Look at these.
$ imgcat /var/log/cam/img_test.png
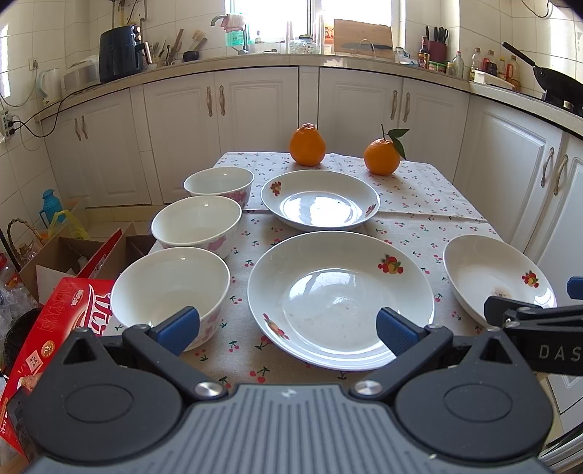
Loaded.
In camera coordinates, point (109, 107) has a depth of 1.057 metres.
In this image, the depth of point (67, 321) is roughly 0.390 metres.
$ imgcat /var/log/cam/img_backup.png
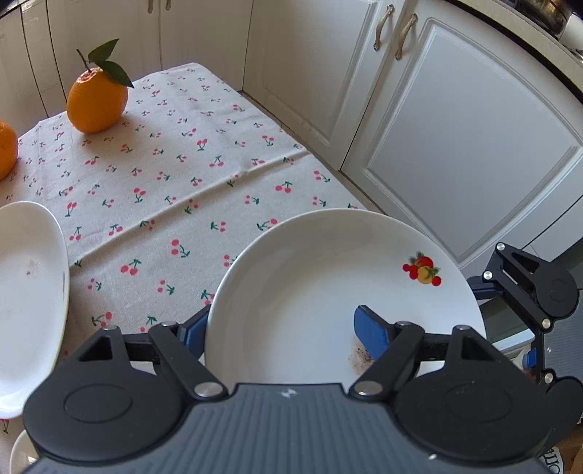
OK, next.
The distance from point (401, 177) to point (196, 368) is 0.800 metres.
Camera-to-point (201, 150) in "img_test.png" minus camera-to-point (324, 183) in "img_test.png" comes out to 0.758 metres.
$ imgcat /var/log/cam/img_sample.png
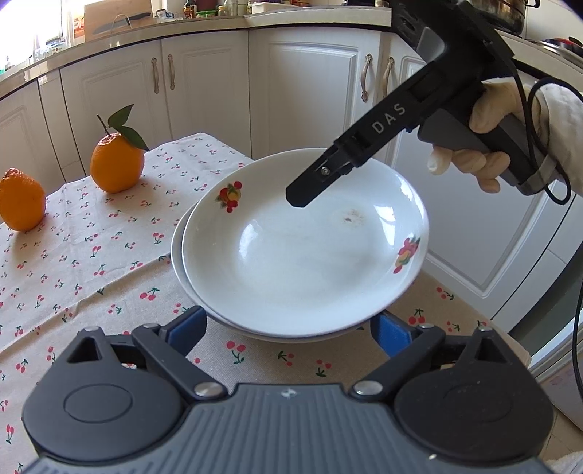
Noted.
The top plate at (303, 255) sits 0.184 metres from the camera.
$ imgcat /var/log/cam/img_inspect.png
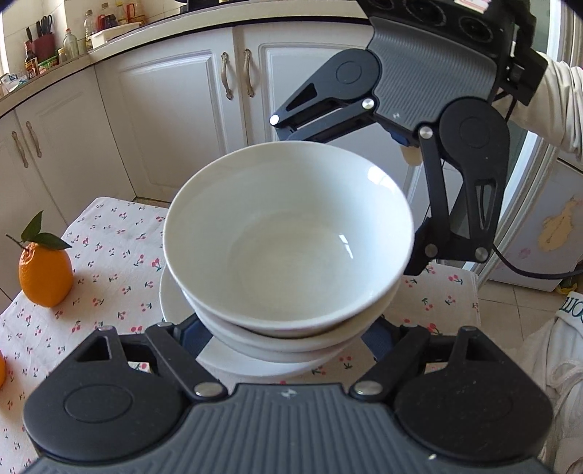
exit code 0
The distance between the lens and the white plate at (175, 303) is 0.207 metres.
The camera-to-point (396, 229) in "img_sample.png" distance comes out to 0.169 metres.
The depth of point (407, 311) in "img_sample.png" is 0.199 metres.
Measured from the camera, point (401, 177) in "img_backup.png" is 0.743 metres away.
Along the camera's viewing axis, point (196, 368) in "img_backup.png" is 0.069 metres out.
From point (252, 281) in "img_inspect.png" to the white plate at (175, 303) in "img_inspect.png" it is 0.108 metres.
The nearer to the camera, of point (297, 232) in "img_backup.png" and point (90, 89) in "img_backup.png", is point (297, 232) in "img_backup.png".
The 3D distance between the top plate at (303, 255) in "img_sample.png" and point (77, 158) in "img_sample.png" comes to 1.008 metres.
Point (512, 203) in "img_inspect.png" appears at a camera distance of 0.380 metres.
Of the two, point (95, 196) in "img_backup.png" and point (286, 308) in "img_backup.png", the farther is point (95, 196) in "img_backup.png".
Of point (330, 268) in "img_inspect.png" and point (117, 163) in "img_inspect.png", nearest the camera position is point (330, 268) in "img_inspect.png".
